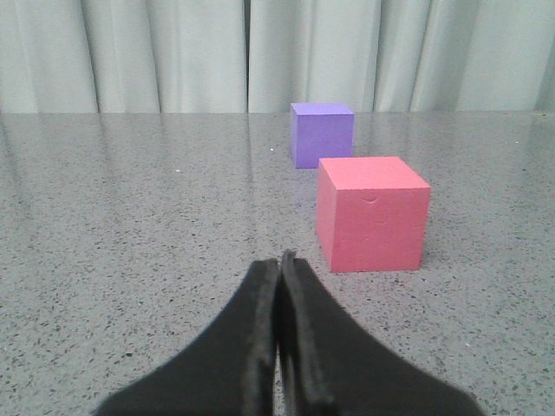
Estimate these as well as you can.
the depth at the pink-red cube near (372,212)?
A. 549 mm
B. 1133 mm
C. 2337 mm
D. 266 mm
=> D. 266 mm
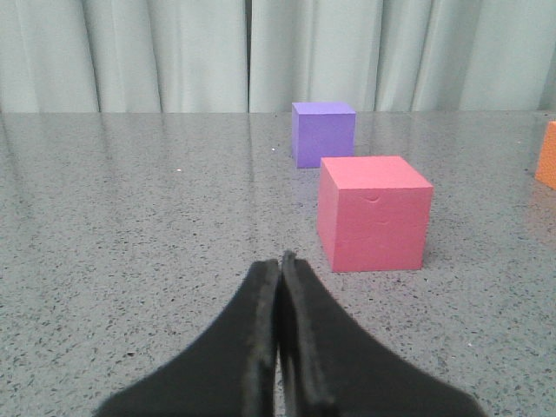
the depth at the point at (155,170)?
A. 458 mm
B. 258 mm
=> A. 458 mm
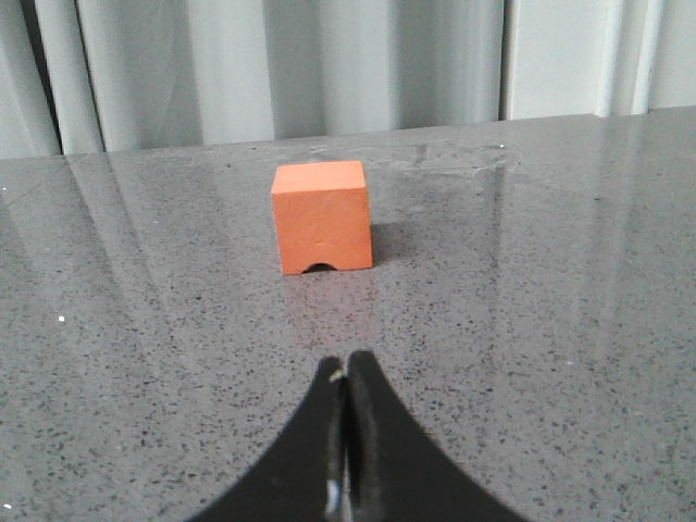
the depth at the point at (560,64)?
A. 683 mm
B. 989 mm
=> A. 683 mm
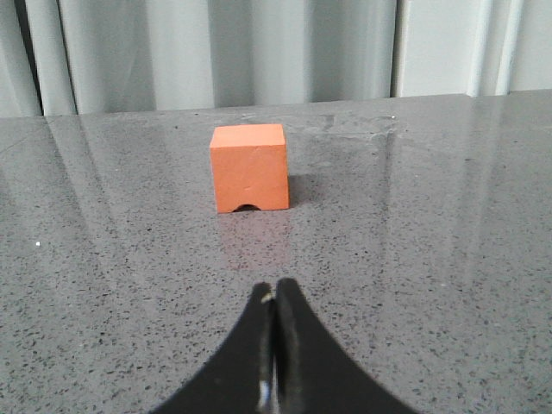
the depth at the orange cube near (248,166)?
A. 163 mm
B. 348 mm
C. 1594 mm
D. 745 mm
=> B. 348 mm
